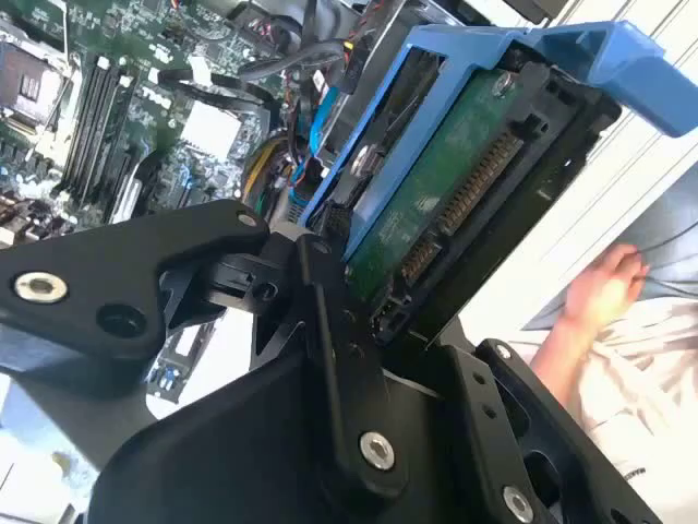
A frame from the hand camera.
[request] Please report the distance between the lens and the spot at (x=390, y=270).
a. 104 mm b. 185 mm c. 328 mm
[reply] a
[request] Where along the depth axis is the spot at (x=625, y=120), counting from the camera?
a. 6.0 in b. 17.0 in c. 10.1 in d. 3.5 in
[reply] b
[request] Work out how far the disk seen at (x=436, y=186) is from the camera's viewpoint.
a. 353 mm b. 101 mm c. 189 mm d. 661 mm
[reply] b
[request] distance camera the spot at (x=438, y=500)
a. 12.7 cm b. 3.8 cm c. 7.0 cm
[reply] c
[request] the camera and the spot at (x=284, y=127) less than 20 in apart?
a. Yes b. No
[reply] a
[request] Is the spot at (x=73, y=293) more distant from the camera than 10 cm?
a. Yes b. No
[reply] b
